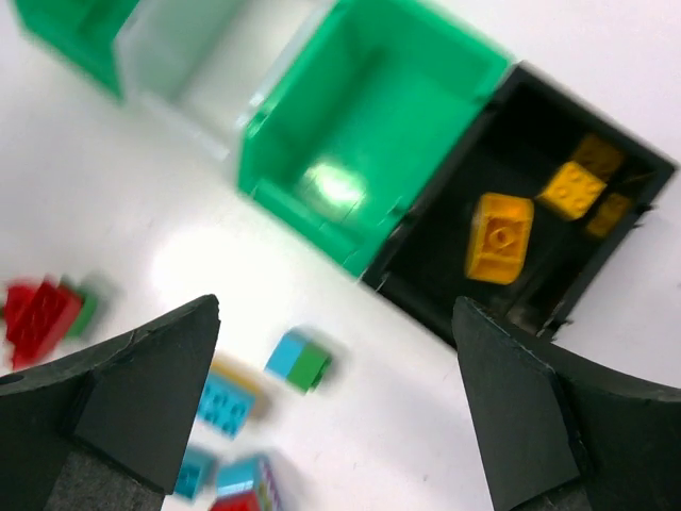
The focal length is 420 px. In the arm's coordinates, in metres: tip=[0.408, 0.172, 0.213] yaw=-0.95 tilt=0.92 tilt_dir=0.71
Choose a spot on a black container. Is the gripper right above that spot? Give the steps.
Black container: pixel (532, 117)
Where the gripper would land: (369, 287)
Gap right in the picture ≈ 0.116 m
Gap up in the picture ≈ 0.120 m
Picture right, in the arm's axes = (cos(yaw), sin(yaw)) = (cos(-0.95), sin(-0.95)) = (0.582, -0.813)
Picture up, in the arm's axes = (-sin(yaw), cos(yaw)) = (0.813, 0.582)
Move = gap right · picture right + gap up · picture up = 0.116 · (0.582, -0.813) + 0.120 · (0.813, 0.582) = (0.165, -0.024) m
Goal = tip + move = (0.408, 0.172) + (0.165, -0.024) = (0.573, 0.148) m
Distance to move = √(0.165² + (-0.024)²) = 0.167 m
Lined up (within 0.02 m)? 0.167 ≥ 0.02, so no
